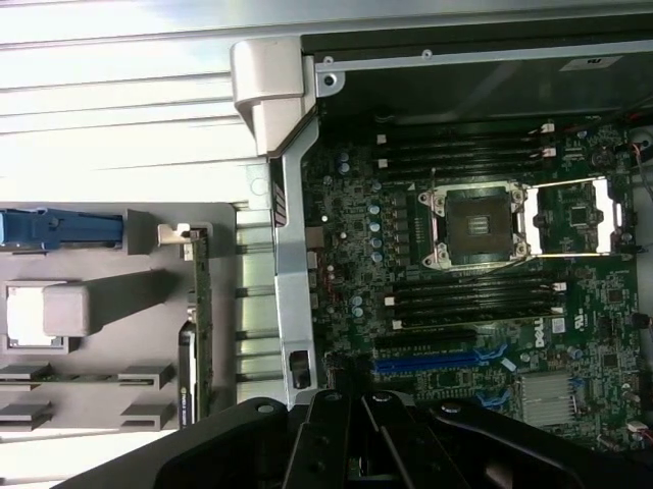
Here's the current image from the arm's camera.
Q1. Could you estimate how far the gpu at (x=199, y=327) is from the camera (meters)? Number only.
A1. 0.294

Q2. Estimate the camera's range to pixel (x=575, y=329). Report lengths in meters. Number only.
A2. 0.358

Q3. Depth of pixel (x=129, y=55) from the viewer (meters)? Number only.
A3. 0.363

Q4. Give me the depth of pixel (x=130, y=269). Report lengths in meters. Number only.
A4. 0.364

Q5. Estimate how far from the lens pixel (x=155, y=254) is. Report lengths in meters. Number only.
A5. 0.364

Q6. distance camera pixel (x=307, y=217)
Report lengths in meters. Number only.
A6. 0.348

Q7. How far is pixel (x=422, y=299) from me, looking through this camera (meters)? Number only.
A7. 0.352

Q8. what is distance between pixel (x=130, y=269) and the gpu at (x=199, y=327)
Report lengths in meters. Number only.
A8. 0.117

